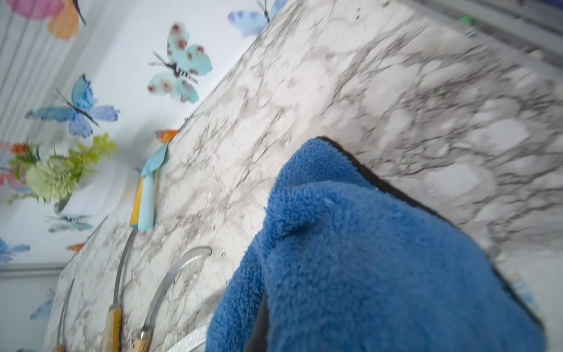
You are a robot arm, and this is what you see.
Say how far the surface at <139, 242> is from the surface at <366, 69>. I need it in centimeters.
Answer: 49.4 centimetres
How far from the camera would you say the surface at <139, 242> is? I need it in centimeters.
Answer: 40.6 centimetres
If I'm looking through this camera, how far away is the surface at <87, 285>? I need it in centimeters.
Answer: 49.8 centimetres
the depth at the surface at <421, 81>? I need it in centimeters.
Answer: 18.3 centimetres
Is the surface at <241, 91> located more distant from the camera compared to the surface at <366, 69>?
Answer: Yes
